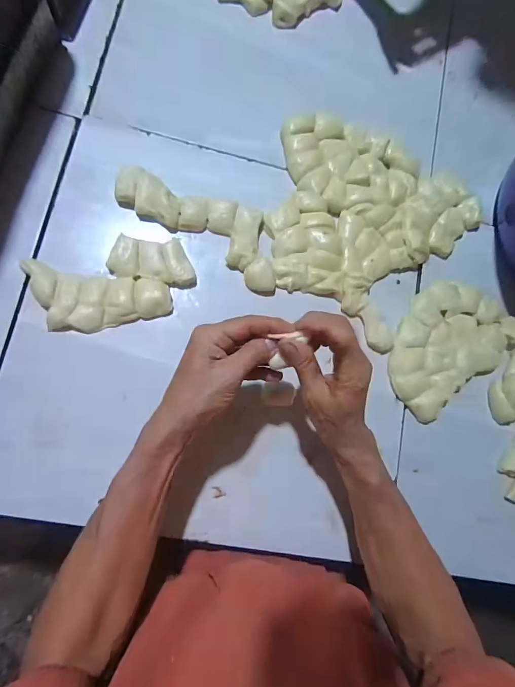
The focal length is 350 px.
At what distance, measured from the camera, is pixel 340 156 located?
48.8cm

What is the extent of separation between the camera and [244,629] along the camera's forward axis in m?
0.294

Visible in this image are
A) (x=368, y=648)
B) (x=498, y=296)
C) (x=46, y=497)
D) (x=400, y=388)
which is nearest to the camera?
(x=368, y=648)

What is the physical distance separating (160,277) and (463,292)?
16.13 inches

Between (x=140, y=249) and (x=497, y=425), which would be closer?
(x=140, y=249)

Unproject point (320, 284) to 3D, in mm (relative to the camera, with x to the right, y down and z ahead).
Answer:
(84, -79, 464)

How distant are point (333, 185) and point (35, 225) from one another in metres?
0.389

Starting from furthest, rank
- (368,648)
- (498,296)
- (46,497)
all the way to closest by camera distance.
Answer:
(498,296) > (46,497) > (368,648)

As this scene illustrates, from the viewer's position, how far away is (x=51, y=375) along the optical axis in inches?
16.16

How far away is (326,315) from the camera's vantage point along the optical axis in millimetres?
309

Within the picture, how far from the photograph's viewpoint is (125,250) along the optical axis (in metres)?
0.425

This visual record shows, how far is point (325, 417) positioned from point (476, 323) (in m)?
0.307

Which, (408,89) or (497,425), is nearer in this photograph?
(497,425)

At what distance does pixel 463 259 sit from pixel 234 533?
50.9cm

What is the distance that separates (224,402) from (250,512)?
0.199 metres

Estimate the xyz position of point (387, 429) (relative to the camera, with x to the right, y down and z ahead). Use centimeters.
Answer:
(17.2, 11.4, 46.1)

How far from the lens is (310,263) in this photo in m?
0.460

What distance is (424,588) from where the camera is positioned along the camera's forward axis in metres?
0.321

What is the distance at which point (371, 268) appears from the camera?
0.474 metres

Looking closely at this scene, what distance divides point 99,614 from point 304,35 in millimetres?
777

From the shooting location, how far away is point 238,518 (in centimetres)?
41.4

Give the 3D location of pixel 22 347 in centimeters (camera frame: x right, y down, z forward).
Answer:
(-27.5, 0.5, 40.5)

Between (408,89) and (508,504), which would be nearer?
(508,504)
